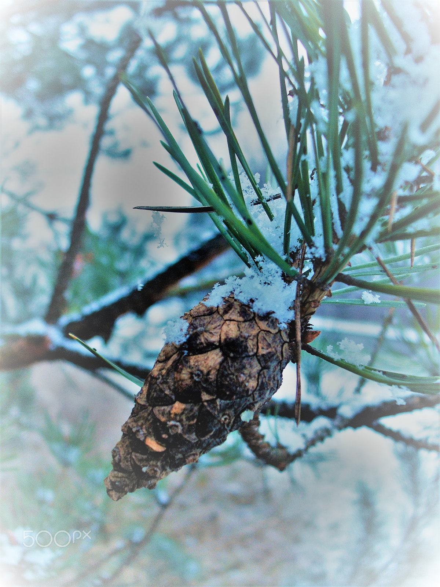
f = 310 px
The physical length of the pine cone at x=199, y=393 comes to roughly 40 mm.
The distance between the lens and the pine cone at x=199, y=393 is 51 mm.
